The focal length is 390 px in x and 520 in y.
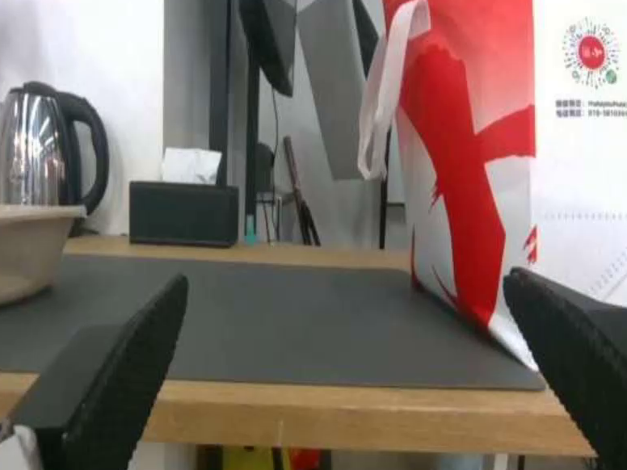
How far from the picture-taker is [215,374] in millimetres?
276

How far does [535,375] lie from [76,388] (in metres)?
0.311

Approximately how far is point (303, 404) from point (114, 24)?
0.902 metres

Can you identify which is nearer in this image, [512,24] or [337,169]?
[512,24]

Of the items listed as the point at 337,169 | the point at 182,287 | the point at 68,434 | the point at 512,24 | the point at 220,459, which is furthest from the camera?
the point at 337,169

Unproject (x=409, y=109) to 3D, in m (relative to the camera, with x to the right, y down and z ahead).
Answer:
(0.098, -0.095, 0.401)

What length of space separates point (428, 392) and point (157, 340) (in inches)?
8.35

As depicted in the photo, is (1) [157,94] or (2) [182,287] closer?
(2) [182,287]

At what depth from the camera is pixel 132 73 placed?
0.904 meters

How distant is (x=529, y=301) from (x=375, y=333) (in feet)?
0.851

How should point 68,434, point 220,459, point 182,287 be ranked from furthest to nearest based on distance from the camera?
1. point 220,459
2. point 182,287
3. point 68,434

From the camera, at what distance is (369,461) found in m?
1.668

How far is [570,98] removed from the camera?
1.017ft

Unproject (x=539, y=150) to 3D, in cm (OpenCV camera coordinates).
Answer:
(17.9, -5.0, 31.0)

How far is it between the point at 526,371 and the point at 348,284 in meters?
0.285

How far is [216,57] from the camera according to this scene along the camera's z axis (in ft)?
3.386

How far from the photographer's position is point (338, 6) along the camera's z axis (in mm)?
1810

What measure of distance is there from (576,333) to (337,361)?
0.228 metres

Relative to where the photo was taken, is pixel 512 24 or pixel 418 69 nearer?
pixel 512 24

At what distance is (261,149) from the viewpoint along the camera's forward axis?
81.45 inches

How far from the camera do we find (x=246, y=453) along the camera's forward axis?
117.4 centimetres

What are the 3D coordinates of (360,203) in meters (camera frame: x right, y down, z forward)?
(0.403, -0.191, 3.347)

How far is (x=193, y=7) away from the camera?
41.94 inches
